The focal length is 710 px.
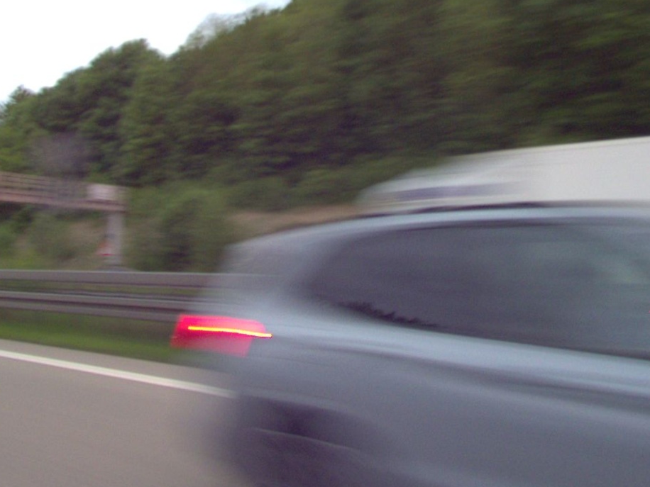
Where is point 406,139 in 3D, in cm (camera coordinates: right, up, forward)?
(592, 748, 5289)

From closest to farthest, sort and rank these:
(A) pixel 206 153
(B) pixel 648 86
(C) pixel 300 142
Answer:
(B) pixel 648 86
(C) pixel 300 142
(A) pixel 206 153

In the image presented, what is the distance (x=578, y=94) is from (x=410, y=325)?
49.7m

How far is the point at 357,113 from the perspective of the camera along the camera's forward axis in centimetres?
5378

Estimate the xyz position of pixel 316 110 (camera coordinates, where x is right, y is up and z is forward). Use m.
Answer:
(-0.77, 10.04, 54.96)

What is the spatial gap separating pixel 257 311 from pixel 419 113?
57.3 m

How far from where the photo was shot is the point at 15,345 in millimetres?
11685

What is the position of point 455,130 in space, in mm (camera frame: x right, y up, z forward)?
(8717, 7429, 48566)

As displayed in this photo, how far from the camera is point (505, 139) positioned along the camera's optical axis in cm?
4666

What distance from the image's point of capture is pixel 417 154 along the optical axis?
169 ft

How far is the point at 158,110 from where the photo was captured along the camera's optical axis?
67.9 m

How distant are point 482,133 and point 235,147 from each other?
27009mm

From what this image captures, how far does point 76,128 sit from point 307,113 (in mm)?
35235

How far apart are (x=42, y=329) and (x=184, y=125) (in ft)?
223

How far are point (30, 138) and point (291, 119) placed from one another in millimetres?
35571

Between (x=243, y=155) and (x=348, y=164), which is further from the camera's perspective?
(x=243, y=155)

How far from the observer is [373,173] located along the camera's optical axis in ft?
168

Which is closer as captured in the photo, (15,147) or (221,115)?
(221,115)

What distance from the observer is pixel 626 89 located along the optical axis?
48.4m

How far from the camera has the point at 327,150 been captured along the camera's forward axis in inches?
2275

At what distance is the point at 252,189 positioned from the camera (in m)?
58.9

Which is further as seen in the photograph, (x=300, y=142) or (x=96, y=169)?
(x=96, y=169)

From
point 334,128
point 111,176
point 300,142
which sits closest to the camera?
point 334,128
